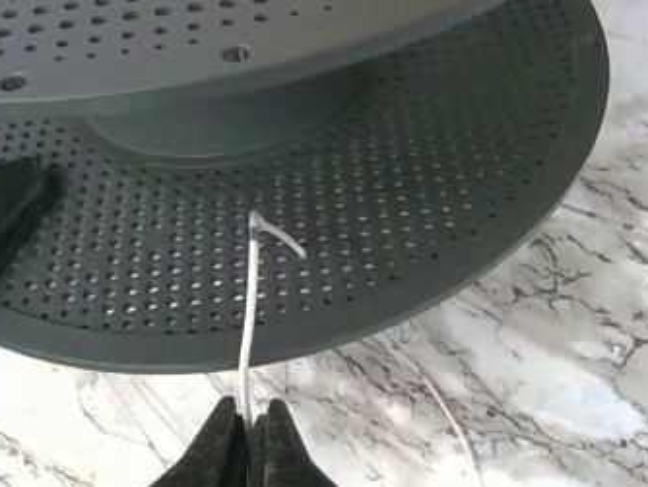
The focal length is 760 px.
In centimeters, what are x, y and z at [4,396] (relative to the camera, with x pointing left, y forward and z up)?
(15.8, 36.5, -7.6)

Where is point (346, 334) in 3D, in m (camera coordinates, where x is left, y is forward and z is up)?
(-0.004, 0.146, -0.018)

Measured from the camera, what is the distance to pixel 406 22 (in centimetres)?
10.1

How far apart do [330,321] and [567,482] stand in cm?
15.8

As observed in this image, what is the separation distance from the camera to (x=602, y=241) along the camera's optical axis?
25.4 centimetres

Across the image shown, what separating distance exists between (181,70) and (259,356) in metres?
0.06

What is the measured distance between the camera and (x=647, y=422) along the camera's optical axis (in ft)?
0.83

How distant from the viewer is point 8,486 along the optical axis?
370 millimetres

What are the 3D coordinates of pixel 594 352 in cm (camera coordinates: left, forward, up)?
(-9.1, 25.7, -3.7)

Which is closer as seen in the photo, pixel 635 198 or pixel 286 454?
pixel 286 454

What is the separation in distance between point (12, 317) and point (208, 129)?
6.0 cm

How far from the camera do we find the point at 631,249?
0.25 meters

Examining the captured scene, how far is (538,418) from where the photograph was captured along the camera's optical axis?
26.5cm

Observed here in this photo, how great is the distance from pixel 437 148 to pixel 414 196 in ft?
0.05

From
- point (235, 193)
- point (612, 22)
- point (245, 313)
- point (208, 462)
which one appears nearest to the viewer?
point (208, 462)

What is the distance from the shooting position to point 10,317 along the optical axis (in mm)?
157

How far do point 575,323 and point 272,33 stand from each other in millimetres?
190

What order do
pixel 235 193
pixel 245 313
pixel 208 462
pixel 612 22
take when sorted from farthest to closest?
1. pixel 612 22
2. pixel 235 193
3. pixel 245 313
4. pixel 208 462

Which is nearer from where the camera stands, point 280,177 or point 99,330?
point 99,330

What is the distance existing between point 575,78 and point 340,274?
0.245 feet

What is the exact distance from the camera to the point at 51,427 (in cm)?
35.4

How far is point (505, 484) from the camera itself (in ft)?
0.89

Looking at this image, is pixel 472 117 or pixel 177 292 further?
pixel 472 117
